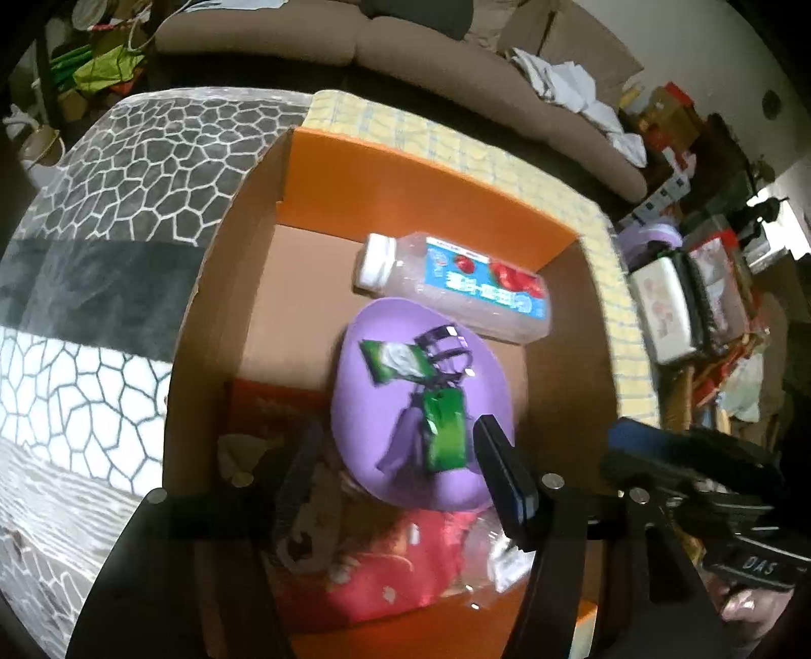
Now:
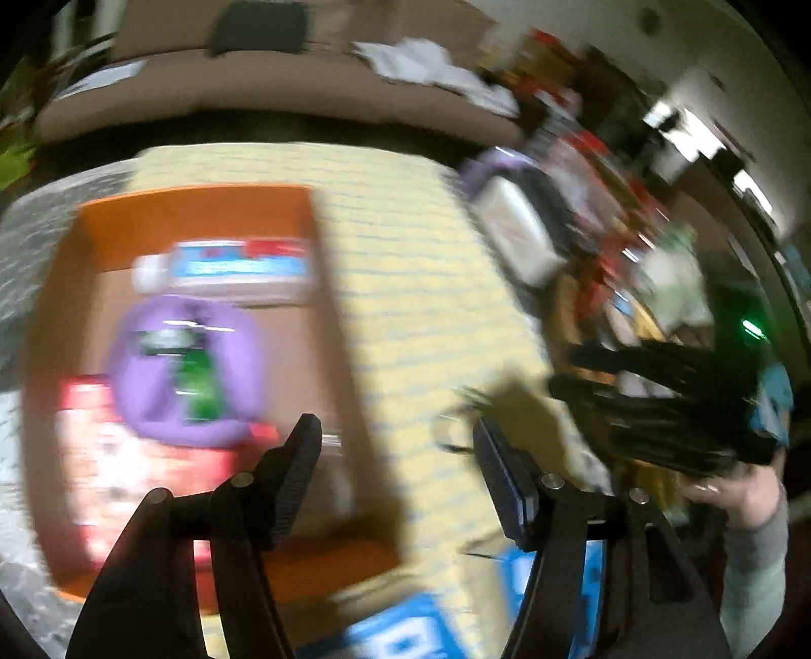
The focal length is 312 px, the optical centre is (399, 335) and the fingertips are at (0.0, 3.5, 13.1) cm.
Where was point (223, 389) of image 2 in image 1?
[471, 441]
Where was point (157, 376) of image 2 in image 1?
[403, 410]
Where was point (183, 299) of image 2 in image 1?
[431, 313]
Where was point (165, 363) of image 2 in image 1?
[410, 394]
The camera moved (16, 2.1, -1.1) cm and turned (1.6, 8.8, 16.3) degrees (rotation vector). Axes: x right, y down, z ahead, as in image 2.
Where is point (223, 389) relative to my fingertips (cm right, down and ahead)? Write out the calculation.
In image 1: (471, 441)
Lens distortion: too large to triangulate
Estimated depth ≈ 19.9 cm
Right of the camera ≈ -12.7 cm
Down from the camera ≈ 3.9 cm
Offset = (right, down, depth) − fingertips = (-12.7, 3.9, 19.9) − (0.0, 3.5, 13.1) = (-12.7, 0.4, 6.8) cm
Would the fingertips close on that exact spot? no
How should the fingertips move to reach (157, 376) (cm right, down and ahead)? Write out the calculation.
In image 1: (403, 410)
Lens distortion: too large to triangulate
Estimated depth ≈ 17.7 cm
Right of the camera ≈ -17.7 cm
Down from the camera ≈ 3.0 cm
Offset = (right, down, depth) − fingertips = (-17.7, 3.0, 17.7) − (0.0, 3.5, 13.1) = (-17.7, -0.5, 4.6) cm
Would the fingertips close on that exact spot? no
